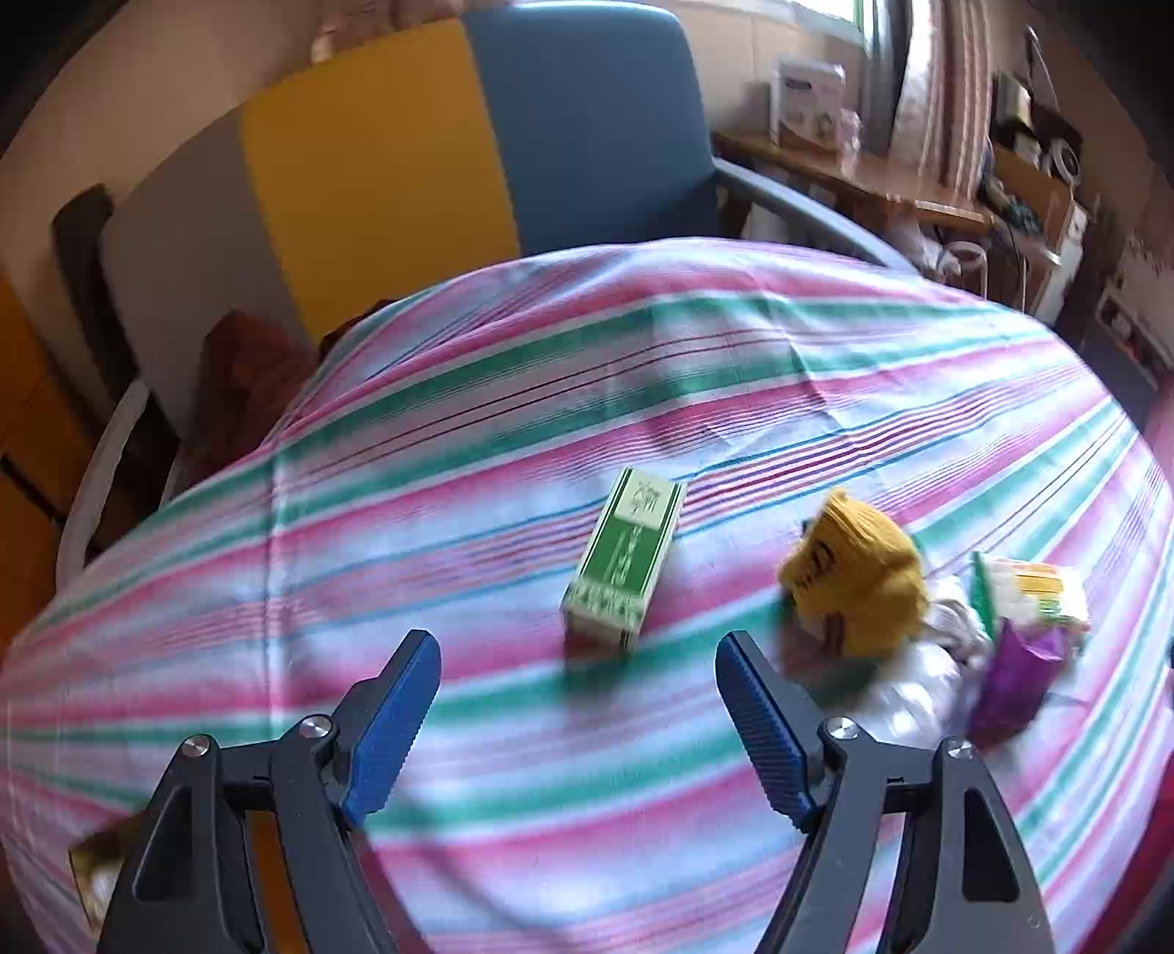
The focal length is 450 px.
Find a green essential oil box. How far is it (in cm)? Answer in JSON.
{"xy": [605, 601], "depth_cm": 16.7}
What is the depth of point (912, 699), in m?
0.12
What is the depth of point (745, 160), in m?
0.71
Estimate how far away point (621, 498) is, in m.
0.19
